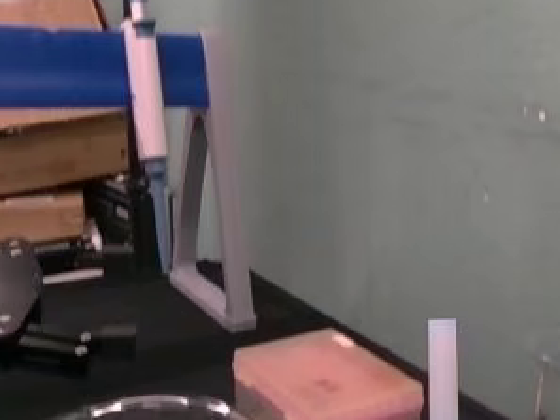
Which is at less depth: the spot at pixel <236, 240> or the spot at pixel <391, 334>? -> the spot at pixel <236, 240>
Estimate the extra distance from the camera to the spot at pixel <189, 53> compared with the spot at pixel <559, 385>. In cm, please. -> about 41.2 cm
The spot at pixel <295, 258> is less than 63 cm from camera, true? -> no
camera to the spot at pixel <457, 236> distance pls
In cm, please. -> about 96.5 cm
